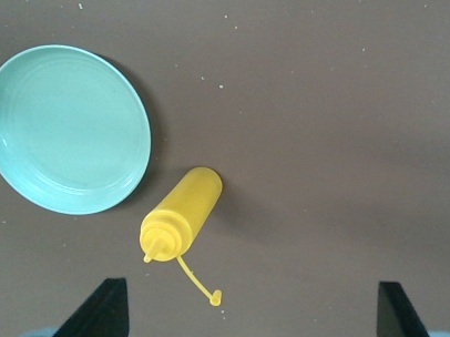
distance camera the bottle
Answer:
37.3 centimeters.
Is the width of the mint-green plate above 8 centimeters? Answer yes or no.
Answer:
Yes.
